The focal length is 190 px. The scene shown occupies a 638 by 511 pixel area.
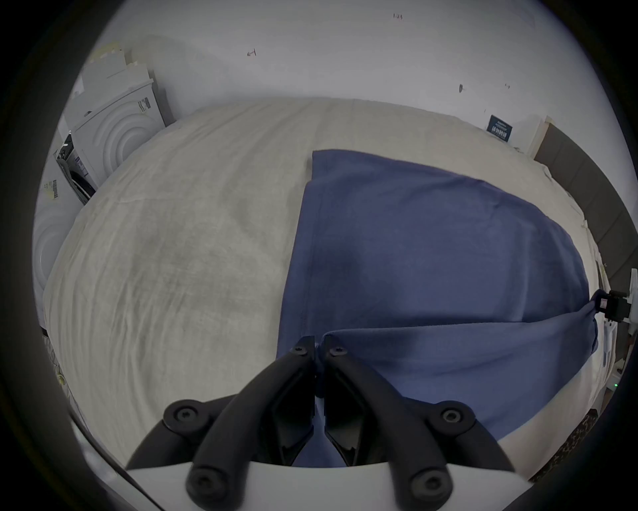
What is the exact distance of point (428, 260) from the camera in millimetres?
157

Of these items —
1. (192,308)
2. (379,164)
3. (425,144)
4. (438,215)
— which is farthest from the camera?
(425,144)

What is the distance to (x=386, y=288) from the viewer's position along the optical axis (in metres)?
0.14

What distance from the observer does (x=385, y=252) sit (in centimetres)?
16.2

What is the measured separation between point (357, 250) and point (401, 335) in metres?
0.08

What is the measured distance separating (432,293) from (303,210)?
0.15 m

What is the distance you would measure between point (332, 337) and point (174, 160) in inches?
18.31

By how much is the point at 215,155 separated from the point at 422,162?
0.37 m

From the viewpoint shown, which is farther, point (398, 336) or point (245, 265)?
point (245, 265)

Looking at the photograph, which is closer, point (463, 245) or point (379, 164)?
point (463, 245)

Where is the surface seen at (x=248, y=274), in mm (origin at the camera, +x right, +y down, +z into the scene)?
(-63, 16, 159)

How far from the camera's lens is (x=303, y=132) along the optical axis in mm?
321

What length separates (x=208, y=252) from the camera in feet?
0.56

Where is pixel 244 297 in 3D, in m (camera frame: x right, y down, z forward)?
(-0.063, 0.035, 0.148)

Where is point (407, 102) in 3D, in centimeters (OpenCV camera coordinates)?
(41.0, -71.1, 61.8)

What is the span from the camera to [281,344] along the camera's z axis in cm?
12.7

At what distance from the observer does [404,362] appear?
0.374 feet

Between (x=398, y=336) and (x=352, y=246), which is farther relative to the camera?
(x=352, y=246)

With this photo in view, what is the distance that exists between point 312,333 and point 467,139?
0.68m

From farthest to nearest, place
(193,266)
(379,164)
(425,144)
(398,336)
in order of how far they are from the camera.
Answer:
(425,144)
(379,164)
(193,266)
(398,336)

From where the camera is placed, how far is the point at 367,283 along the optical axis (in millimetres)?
148

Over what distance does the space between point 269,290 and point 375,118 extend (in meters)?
0.50

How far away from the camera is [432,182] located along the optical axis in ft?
0.71
